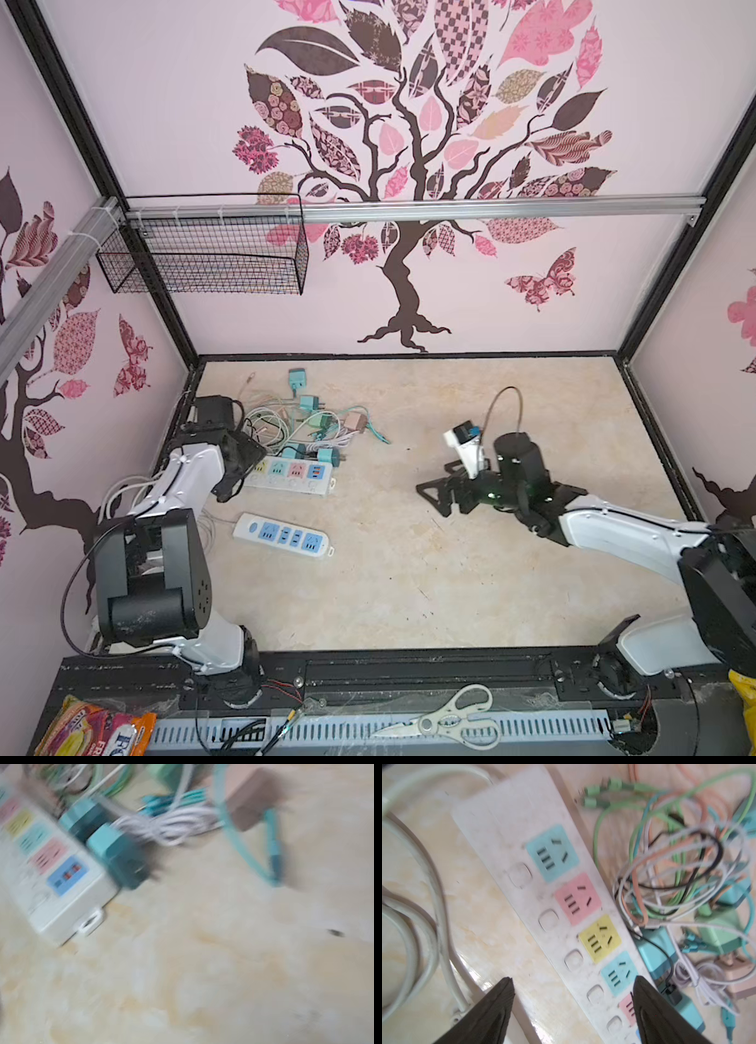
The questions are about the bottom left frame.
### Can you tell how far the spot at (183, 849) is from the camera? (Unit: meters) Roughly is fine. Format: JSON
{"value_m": 0.34}

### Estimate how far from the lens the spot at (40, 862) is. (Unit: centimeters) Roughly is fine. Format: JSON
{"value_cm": 35}

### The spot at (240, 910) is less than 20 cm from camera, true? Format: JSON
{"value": false}

